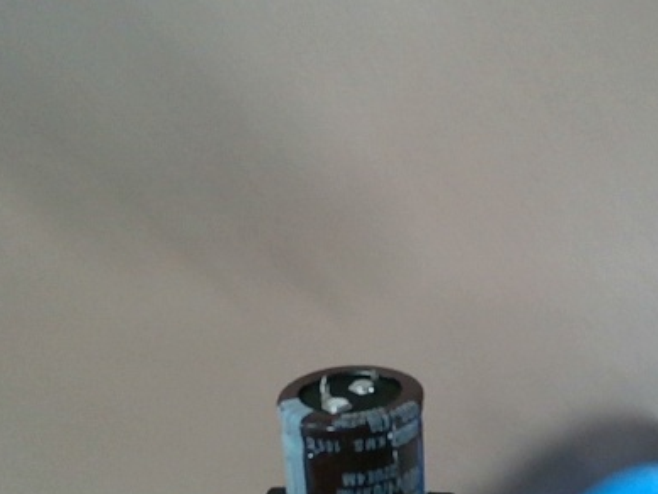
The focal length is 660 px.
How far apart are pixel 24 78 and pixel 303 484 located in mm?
231

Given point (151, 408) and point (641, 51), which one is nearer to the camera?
point (641, 51)

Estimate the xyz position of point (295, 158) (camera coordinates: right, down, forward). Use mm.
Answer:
(-13, -35, 272)

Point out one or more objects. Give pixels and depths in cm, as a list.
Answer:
- electrolytic capacitor [352, 486]: 12.3 cm

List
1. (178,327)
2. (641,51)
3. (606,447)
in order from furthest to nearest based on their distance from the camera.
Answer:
(178,327), (606,447), (641,51)

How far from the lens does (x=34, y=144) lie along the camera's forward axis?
29.4cm

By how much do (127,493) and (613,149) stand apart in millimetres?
267

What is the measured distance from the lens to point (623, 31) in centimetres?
23.8

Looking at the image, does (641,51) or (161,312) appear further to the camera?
(161,312)

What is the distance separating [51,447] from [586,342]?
0.25 metres

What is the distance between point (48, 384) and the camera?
0.31 meters

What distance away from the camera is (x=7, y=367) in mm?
316

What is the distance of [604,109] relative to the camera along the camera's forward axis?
0.24 meters

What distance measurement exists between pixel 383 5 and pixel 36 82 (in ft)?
0.48

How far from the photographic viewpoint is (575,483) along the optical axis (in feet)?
0.88

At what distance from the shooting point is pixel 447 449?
10.99 inches

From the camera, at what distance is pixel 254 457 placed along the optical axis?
0.30 m

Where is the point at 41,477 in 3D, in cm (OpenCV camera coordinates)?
(-13.8, 11.2, 32.4)
